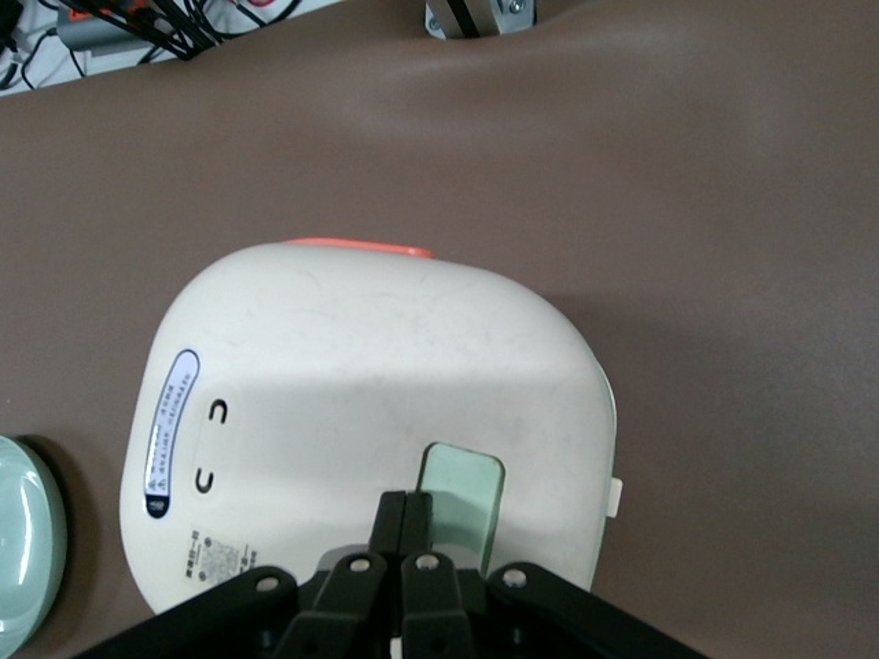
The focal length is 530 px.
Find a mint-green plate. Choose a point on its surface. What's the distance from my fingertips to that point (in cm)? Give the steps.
Where the fingertips would meet: at (412, 512), depth ≈ 15.5 cm
Mint-green plate: at (32, 508), depth ≈ 46.6 cm
Forward = object depth - fingertip depth = 46.6 - 15.5 = 31.1 cm
Right of the fingertips ≈ -35.8 cm
Down from the fingertips ≈ 10.5 cm
Distance = √(forward² + right² + down²) = √(31.1² + (-35.8)² + 10.5²) = 48.6 cm
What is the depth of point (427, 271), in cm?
18.8
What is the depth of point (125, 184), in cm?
49.7
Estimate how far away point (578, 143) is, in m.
0.350
